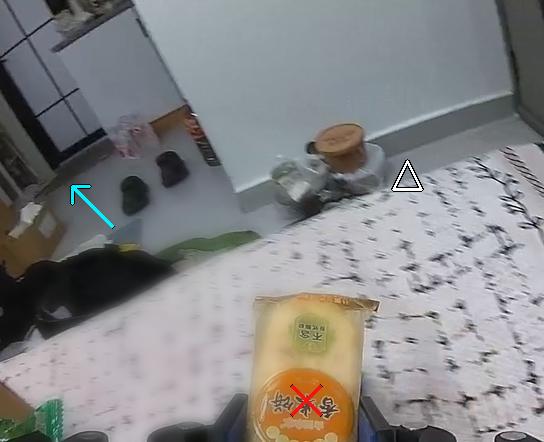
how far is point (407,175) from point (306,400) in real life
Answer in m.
1.22 meters
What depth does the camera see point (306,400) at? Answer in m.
0.12 meters
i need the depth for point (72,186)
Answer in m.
2.63 meters
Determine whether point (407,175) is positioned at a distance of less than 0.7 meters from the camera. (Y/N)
N
